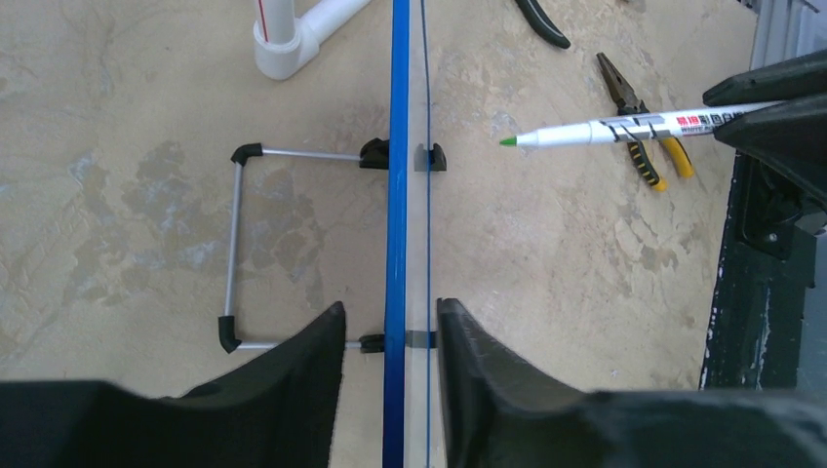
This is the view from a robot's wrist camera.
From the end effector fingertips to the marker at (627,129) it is 12 cm.
